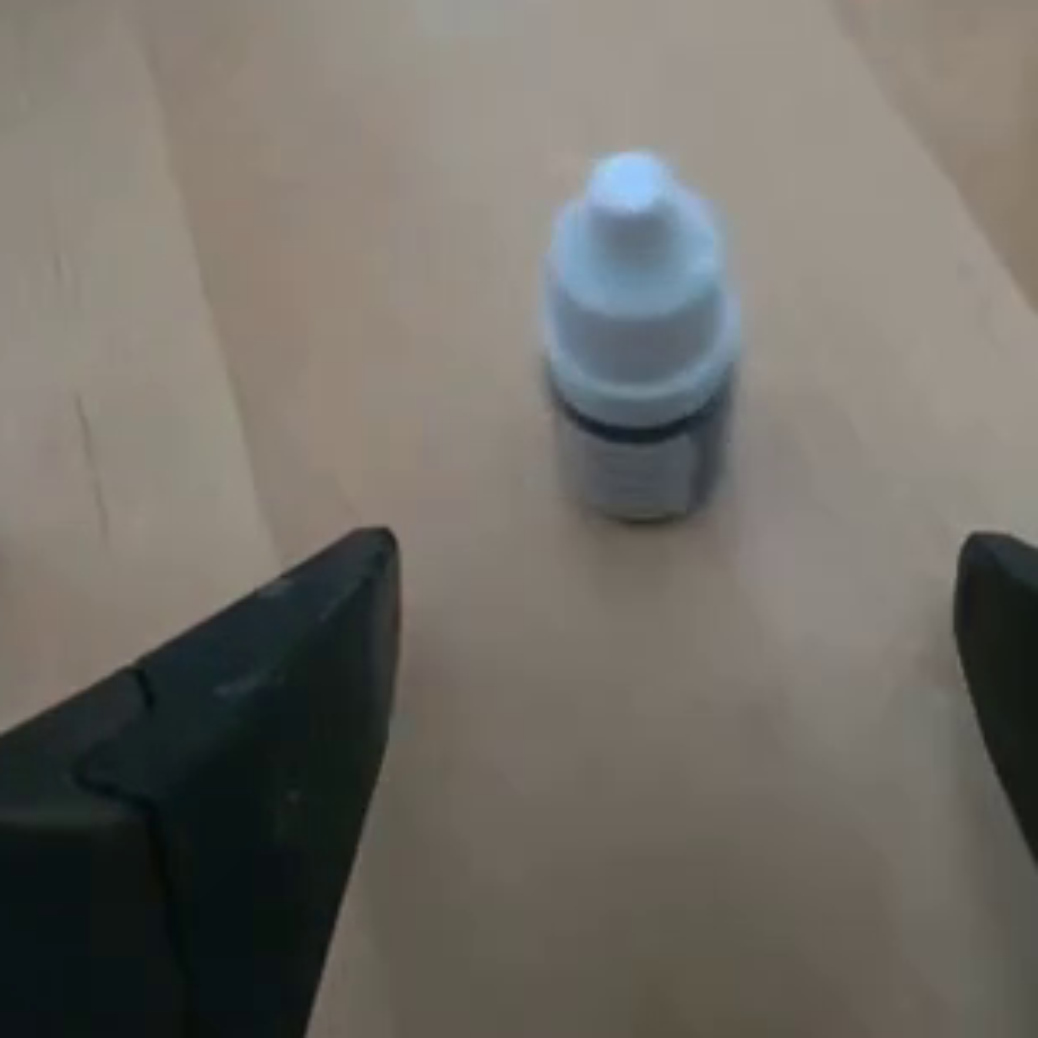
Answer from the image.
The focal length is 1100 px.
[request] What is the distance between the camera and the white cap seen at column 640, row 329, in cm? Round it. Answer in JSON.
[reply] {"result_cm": 9}
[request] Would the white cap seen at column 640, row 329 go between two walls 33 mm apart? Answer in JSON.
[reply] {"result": true}
